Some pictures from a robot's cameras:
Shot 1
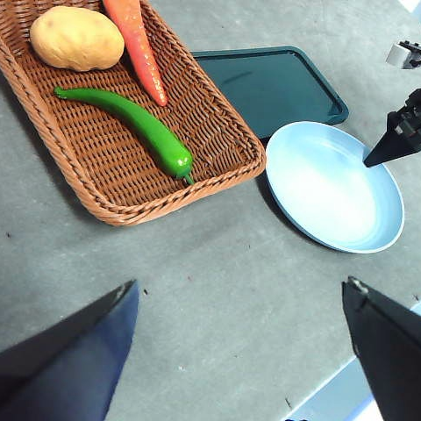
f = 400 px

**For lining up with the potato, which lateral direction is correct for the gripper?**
left

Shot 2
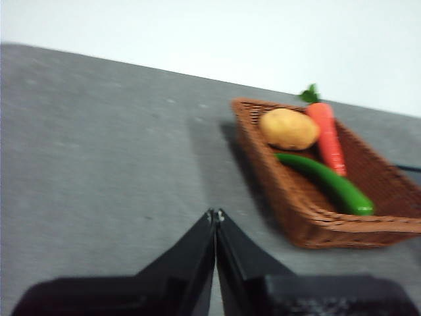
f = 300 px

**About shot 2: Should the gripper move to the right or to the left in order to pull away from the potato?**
left

